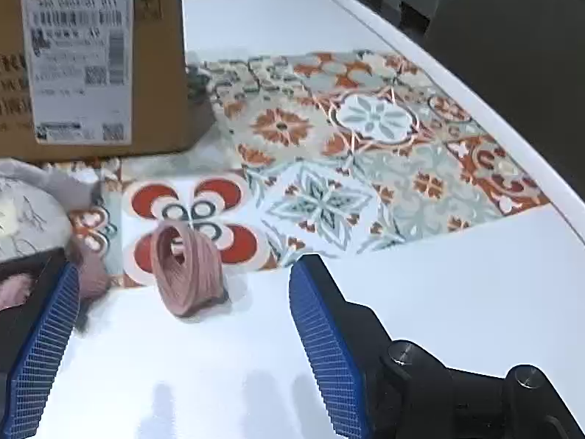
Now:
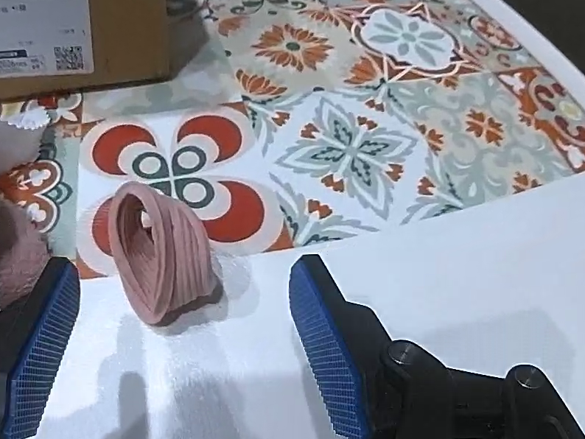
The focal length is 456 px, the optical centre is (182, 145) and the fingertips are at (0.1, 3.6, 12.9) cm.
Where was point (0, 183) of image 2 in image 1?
[70, 218]
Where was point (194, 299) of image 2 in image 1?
[208, 299]
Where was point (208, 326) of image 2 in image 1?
[219, 318]
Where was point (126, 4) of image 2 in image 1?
[159, 95]
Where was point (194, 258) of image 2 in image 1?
[211, 271]
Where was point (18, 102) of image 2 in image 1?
[68, 163]
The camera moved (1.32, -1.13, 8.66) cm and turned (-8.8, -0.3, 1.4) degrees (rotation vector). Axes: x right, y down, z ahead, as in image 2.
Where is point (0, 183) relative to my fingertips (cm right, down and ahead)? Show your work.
Match in image 1: (70, 218)
Lens distortion: too large to triangulate
Depth: about 22.2 cm
Right of the camera: about -9.4 cm
Down from the camera: about 2.0 cm
From the fingertips = (right, down, depth) - fingertips = (-9.4, 2.0, 22.2) - (0.1, 3.6, 12.9) = (-9.5, -1.6, 9.3) cm
Would the fingertips close on that exact spot? no
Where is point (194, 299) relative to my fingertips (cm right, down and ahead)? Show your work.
Match in image 1: (208, 299)
Lens distortion: small
Corrected for the turn = (208, 299) rotated by (8.8, 0.3, -1.4) degrees = (212, 224)
Shift in y = 224 - 299 = -75 px
Pixels from centre = 224 - 145 = 79 px
Depth = (focal length * move down - pixels from centre * move ahead) / shift = (456 * (-1.13) - 79 * 8.66) / (-75) = (-515.28 - 684.14) / (-75) = -1199.42 / (-75) = 16.0 cm
Right of the camera: about 0.4 cm
Down from the camera: about 5.6 cm
From the fingertips = (right, down, depth) - fingertips = (0.4, 5.6, 16.0) - (0.1, 3.6, 12.9) = (0.3, 2.0, 3.1) cm
Would the fingertips close on that exact spot? no
